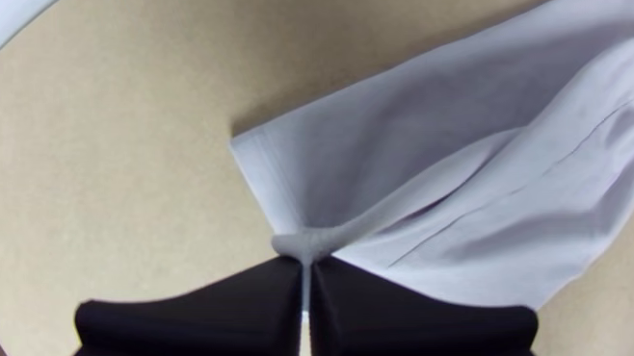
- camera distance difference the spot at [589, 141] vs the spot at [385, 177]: 1 in
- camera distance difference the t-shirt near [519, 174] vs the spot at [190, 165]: 1 in
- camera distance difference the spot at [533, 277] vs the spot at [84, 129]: 2 in
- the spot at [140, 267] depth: 6 in
